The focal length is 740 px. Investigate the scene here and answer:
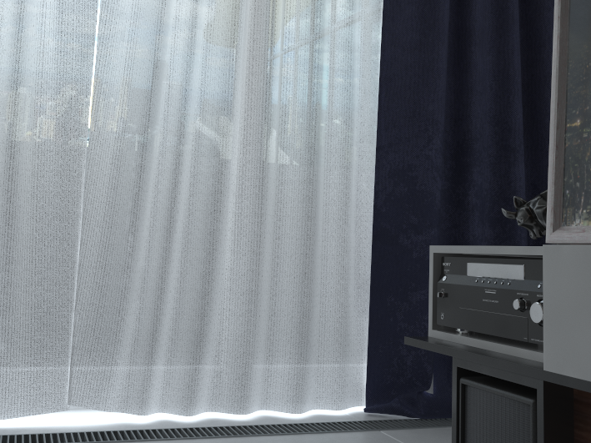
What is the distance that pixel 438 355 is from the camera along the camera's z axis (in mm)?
2475

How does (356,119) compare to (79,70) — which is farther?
(356,119)

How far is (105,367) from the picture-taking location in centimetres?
206

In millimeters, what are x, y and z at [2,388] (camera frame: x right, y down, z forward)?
(-760, 429, 1967)

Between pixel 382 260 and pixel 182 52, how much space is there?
0.90 metres

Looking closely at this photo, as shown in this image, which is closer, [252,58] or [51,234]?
[51,234]

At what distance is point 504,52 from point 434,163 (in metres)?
0.50

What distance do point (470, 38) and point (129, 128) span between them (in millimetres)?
1198

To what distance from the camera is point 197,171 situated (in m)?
2.20

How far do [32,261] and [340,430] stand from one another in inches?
37.8

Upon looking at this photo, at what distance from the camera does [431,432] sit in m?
2.12

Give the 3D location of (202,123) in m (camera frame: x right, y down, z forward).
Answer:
(-0.28, -0.30, 2.21)

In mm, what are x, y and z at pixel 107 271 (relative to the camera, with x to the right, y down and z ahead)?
(-524, 138, 2083)

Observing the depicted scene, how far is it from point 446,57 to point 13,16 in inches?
53.4

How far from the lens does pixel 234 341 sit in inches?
86.5

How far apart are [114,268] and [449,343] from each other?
1024 millimetres

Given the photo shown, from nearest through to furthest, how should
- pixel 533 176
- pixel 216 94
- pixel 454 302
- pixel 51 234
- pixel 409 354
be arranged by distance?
pixel 454 302
pixel 51 234
pixel 216 94
pixel 409 354
pixel 533 176

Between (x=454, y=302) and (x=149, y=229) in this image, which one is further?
(x=149, y=229)

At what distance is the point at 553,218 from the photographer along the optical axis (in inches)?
44.5

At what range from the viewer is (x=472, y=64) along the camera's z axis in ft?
8.12

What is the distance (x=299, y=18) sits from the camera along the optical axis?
7.57ft

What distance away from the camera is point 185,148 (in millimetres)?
2154

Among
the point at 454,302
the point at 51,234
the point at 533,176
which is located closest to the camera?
the point at 454,302
